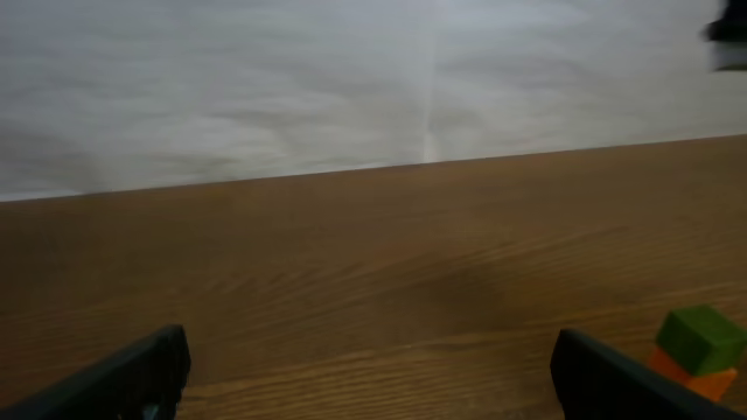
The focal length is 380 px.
finger-to-orange cube at (712, 384) gap: 24.6 cm
side offset from the fingertips to the green cube at (702, 338): Right 18.0 cm
TCP advance needed to reach the green cube at (702, 338): 9.5 cm
